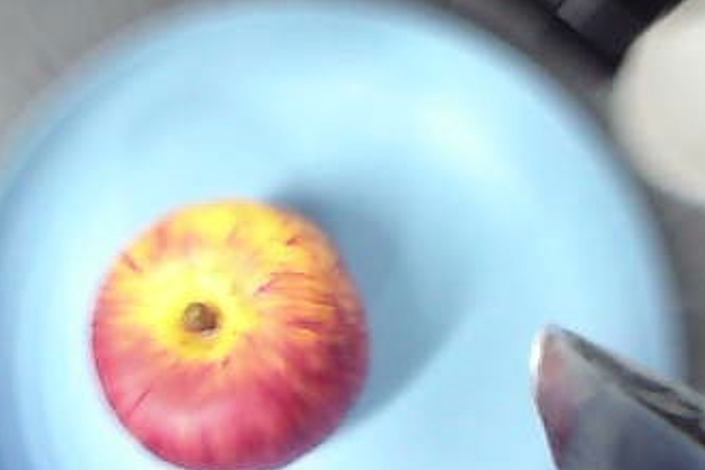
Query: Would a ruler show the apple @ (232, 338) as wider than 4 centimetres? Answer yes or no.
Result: Yes
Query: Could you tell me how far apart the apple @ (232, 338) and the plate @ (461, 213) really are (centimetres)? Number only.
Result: 9.4
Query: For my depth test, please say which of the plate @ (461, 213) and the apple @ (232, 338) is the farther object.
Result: plate
